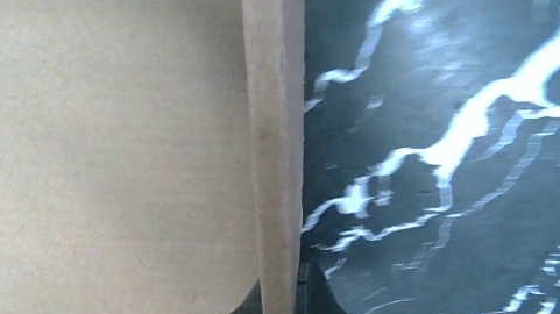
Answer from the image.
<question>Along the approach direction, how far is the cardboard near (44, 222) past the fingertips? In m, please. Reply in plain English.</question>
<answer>Around 0.016 m forward.</answer>
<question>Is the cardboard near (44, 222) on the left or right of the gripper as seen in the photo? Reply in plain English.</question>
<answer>I'm going with left.</answer>
